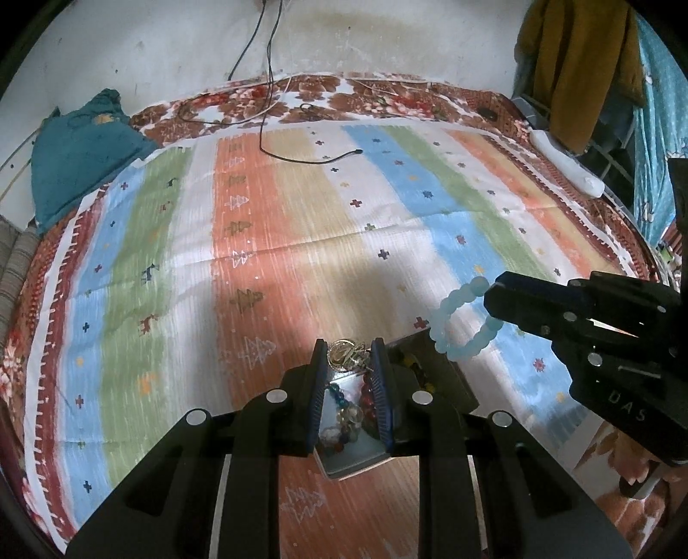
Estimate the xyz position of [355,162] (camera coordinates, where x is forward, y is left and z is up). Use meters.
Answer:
(0.499, -0.014, 0.246)

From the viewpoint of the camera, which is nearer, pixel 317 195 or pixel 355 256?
pixel 355 256

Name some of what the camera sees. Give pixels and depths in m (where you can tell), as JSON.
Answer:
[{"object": "shiny metal box", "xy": [462, 383], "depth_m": 0.208}, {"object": "pale blue bead bracelet", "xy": [462, 320]}, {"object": "striped blanket", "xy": [267, 241], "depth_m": 0.354}]

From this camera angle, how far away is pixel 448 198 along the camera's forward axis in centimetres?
46.3

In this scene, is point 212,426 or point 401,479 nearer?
point 212,426

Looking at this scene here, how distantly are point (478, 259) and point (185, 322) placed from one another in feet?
1.387

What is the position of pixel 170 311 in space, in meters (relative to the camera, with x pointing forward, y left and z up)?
(0.271, 0.220, -0.035)

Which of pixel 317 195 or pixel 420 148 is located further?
pixel 420 148

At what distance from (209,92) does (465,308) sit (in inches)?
39.49

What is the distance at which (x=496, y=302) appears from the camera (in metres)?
0.120

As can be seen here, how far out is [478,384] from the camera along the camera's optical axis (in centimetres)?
26.1

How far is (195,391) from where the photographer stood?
0.223 m

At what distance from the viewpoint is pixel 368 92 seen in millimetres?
739

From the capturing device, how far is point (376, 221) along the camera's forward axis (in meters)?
0.398

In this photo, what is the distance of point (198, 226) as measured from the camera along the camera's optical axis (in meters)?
0.355

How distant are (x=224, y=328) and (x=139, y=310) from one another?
0.446 feet

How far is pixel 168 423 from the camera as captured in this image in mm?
196

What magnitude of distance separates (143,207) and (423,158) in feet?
1.992
